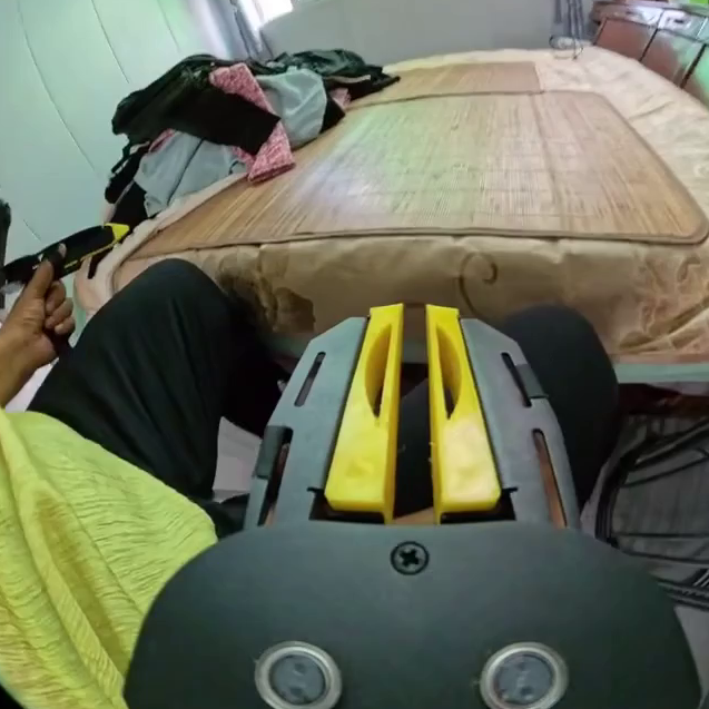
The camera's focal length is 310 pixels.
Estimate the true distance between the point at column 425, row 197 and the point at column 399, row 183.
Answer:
roughly 8.4 cm
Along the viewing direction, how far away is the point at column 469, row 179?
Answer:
roughly 43.5 cm
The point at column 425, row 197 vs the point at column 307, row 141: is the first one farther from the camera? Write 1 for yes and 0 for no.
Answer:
0
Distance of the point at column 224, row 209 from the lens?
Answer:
roughly 70.4 cm
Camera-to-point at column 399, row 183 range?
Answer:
roughly 49.3 cm
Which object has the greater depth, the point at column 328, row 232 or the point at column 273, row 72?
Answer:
the point at column 273, row 72
